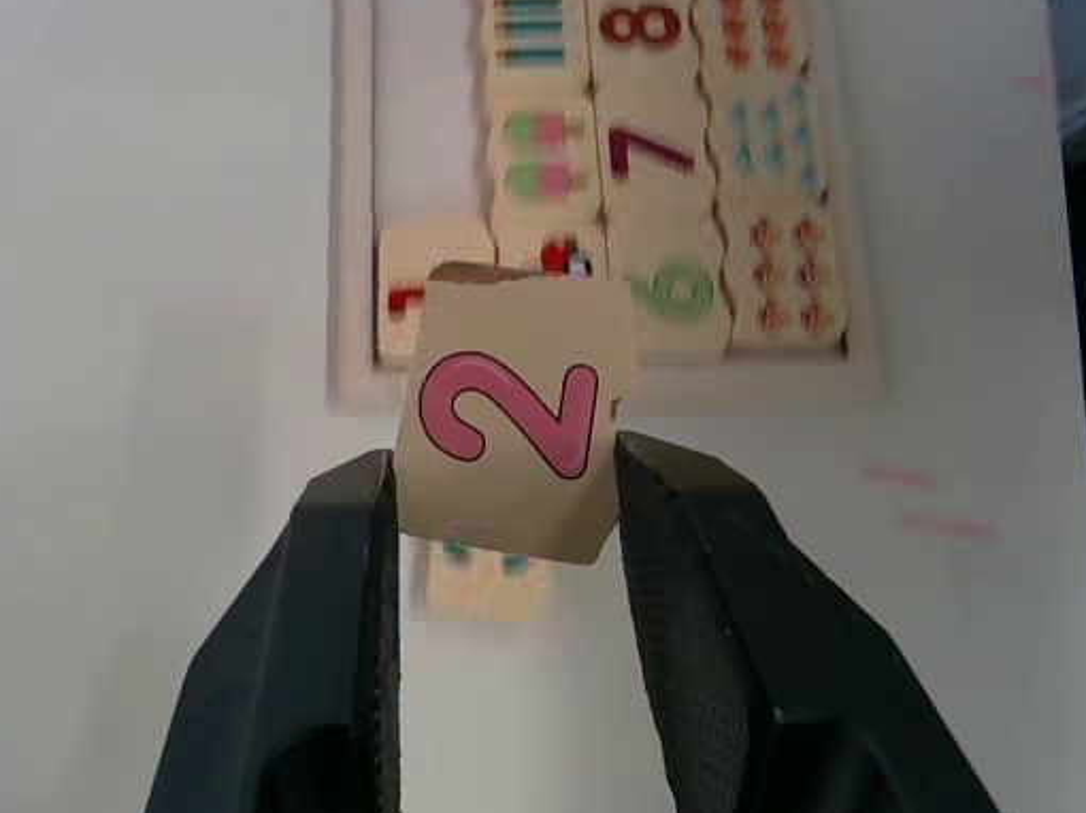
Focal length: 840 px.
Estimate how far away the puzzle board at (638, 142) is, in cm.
21.6
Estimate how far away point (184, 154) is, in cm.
21.5
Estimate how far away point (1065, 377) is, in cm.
20.1
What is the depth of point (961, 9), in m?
0.224
